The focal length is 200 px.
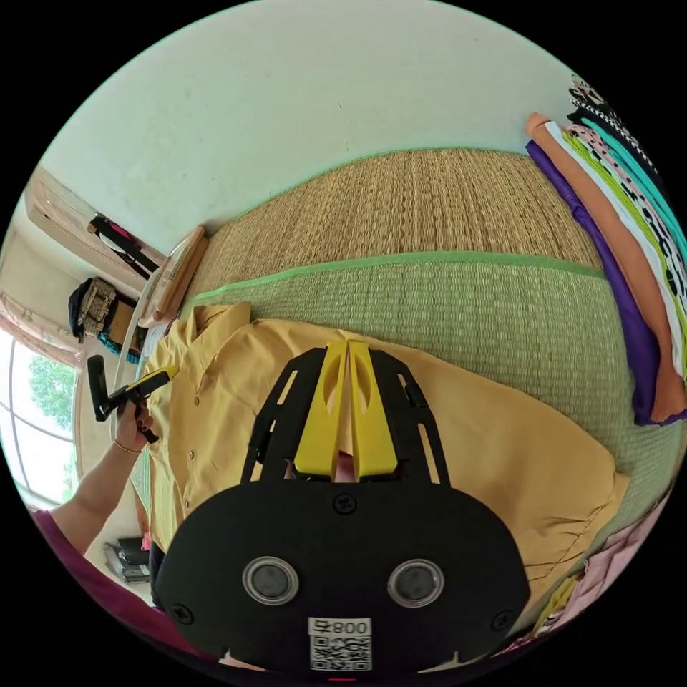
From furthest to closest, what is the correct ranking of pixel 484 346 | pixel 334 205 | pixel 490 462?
pixel 334 205, pixel 484 346, pixel 490 462

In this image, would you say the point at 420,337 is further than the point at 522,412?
Yes

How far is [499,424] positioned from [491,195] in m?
0.32

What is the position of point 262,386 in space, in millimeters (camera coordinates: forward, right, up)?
(251, -112, -54)

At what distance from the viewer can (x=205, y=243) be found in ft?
1.94

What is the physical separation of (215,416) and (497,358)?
39.2 cm

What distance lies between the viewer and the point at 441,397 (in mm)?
169

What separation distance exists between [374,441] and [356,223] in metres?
0.32

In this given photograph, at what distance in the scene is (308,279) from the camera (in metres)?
0.29

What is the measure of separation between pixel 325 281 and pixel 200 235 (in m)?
0.66

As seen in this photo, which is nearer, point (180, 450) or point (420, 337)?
point (420, 337)

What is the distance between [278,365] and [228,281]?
30.7cm

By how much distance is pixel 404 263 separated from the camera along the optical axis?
9.19 inches

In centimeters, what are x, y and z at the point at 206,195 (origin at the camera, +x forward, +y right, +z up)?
(45.5, -46.8, 49.9)

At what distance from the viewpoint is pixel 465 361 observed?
17.9 centimetres

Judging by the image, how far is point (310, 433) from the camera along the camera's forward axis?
0.224 feet

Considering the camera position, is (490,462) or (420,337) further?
(420,337)

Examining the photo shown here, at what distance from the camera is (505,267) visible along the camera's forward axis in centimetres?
18.0

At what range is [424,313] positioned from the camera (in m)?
0.21

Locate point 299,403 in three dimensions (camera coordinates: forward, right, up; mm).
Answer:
(78, -19, -24)

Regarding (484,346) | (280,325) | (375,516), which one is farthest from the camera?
(280,325)

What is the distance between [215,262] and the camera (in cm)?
51.2

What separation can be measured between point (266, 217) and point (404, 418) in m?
0.57
